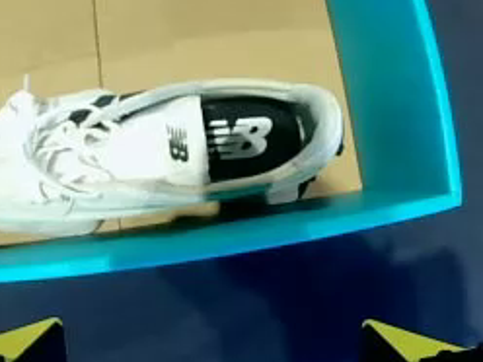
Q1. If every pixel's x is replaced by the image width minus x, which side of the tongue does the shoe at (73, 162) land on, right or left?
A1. right

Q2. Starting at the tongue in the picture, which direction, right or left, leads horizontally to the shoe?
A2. left

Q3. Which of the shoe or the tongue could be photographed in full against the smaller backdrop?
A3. the tongue

